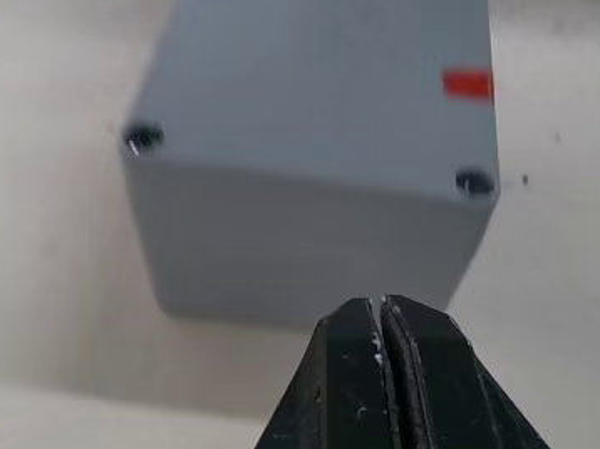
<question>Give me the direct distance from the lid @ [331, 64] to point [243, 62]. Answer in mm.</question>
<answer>18 mm</answer>
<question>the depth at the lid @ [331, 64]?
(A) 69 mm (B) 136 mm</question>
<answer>B</answer>
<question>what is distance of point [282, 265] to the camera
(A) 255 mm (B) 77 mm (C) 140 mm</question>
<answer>C</answer>
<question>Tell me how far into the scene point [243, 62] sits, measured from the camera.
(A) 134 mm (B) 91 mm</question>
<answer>A</answer>
